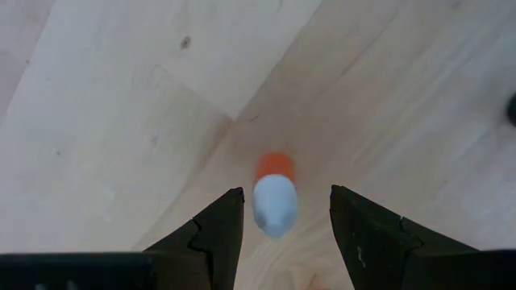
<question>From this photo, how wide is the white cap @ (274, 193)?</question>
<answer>Around 1.8 cm.</answer>
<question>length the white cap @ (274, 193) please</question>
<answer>Around 2.6 cm.</answer>
